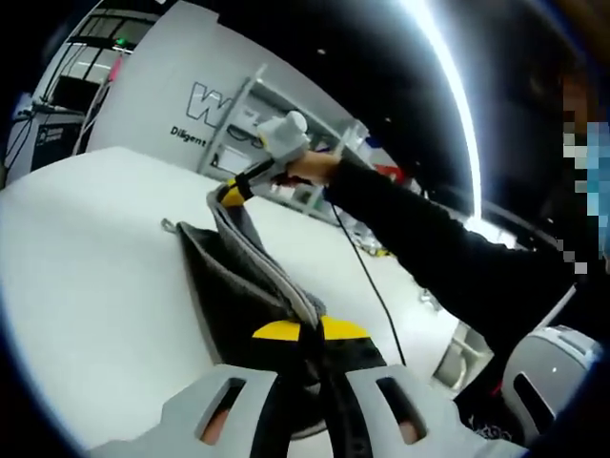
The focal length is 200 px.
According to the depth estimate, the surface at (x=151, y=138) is 1.75 metres from the camera.
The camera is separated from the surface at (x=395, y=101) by 2.45 metres.
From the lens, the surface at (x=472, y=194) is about 3.64 metres away.
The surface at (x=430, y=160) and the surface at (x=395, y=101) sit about 1.76 metres from each other.
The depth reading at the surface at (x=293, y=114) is 0.27 metres.
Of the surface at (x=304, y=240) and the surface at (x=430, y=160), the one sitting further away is the surface at (x=430, y=160).
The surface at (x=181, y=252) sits 0.27 metres from the camera.
